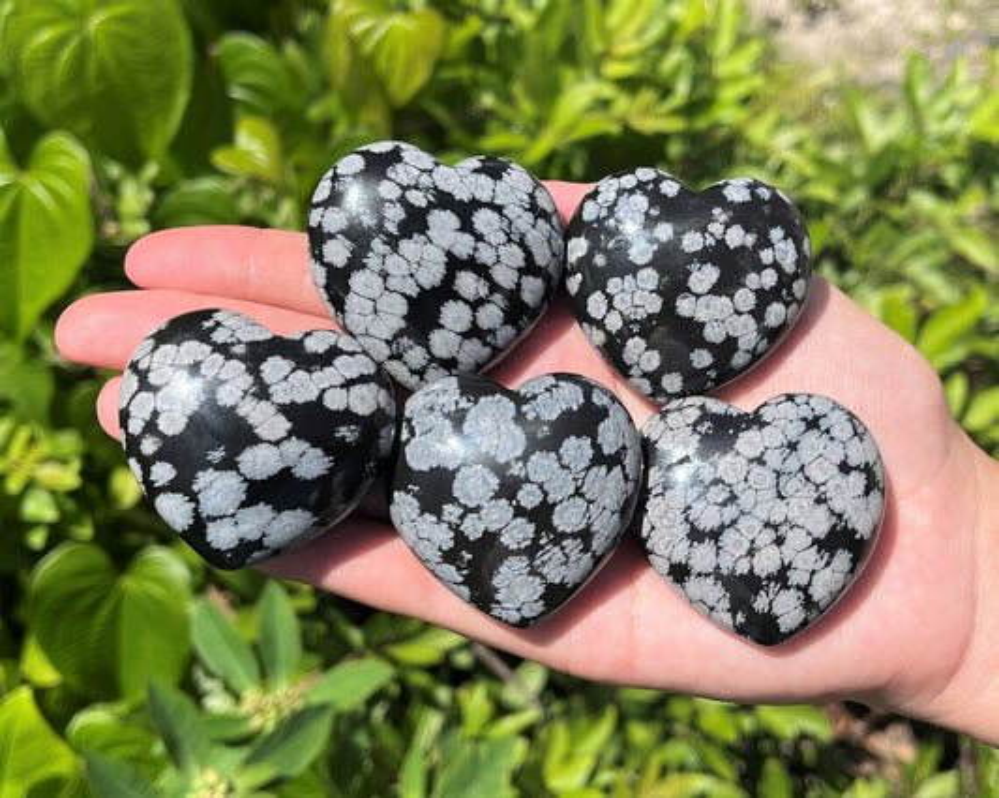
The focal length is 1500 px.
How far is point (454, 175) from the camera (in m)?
0.321
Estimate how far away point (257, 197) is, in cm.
37.9
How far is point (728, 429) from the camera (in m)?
0.314
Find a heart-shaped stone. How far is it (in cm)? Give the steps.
Pixel: (253, 431)
Endpoints: (120, 416), (390, 448)
Span in the image = √((390 - 120)² + (448 - 416)²) = 272 px
Real span ≈ 5.6 cm
Distance from the camera = focal length · real span / span in the image = 1500 · 5.6 / 272 = 30.9 cm
